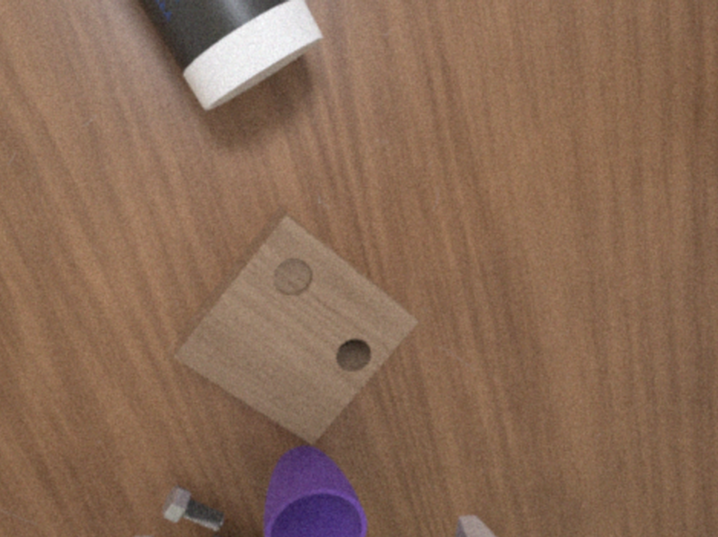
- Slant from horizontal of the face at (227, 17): 9 deg
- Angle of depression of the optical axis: 69 deg
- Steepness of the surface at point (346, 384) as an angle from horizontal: 0 deg
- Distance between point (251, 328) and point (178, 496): 4 inches
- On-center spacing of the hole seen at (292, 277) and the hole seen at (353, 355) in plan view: 2 inches
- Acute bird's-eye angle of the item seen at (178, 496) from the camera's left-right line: 36 deg
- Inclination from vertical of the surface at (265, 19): 75 deg
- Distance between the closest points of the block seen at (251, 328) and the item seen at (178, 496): 3 inches
